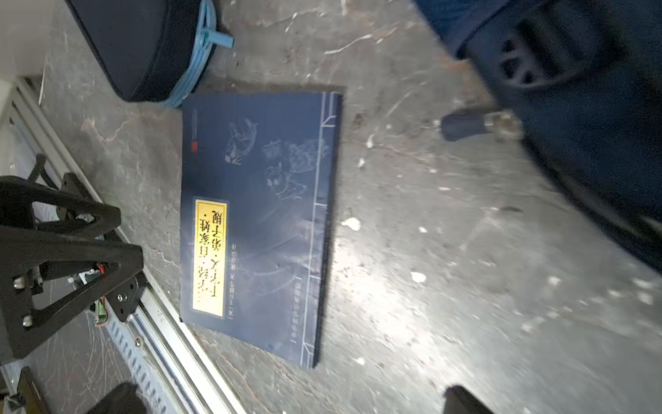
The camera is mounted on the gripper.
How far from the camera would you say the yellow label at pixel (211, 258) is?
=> 253 mm.
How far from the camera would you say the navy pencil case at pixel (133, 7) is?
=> 245 mm.
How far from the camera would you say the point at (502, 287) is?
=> 185 mm.
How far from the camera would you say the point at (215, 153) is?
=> 244 mm.
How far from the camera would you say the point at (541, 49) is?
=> 133 mm.
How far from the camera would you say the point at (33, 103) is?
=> 440 mm.
